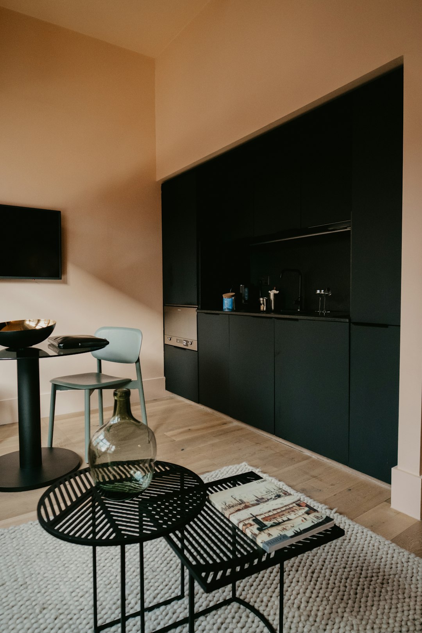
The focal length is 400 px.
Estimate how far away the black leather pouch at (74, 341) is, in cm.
242.2
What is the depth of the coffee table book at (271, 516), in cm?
110.9
